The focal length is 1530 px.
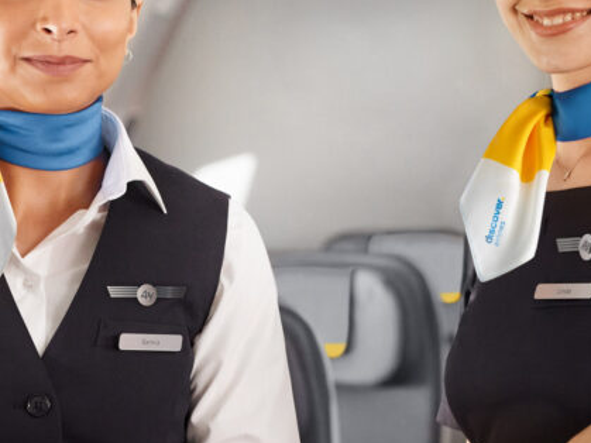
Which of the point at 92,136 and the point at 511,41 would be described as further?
the point at 511,41

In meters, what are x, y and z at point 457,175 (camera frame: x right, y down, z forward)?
(0.80, -0.23, 7.58)

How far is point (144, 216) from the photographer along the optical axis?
6.56 ft

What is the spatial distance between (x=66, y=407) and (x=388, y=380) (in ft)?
8.19

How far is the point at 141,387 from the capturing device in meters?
1.90

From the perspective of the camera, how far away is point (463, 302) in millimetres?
1991

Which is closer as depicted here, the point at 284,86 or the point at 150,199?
the point at 150,199

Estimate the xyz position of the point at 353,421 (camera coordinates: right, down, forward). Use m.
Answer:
(0.16, 0.56, 4.36)

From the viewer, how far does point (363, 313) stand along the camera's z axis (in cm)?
429

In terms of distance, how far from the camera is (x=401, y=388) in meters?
4.33

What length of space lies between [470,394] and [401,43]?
5858 millimetres

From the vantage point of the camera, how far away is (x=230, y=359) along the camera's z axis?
1.94m

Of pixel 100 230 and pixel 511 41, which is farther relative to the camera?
pixel 511 41

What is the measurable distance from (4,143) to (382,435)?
2.60 meters

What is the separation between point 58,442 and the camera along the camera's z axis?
6.15ft

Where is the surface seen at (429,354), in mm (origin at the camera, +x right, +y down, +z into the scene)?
(378, 376, 4342)

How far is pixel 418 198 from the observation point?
7639 millimetres

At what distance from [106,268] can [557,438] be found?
61 centimetres

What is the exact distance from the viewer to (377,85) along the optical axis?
7606 millimetres

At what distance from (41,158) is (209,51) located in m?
5.56

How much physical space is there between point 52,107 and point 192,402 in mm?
413
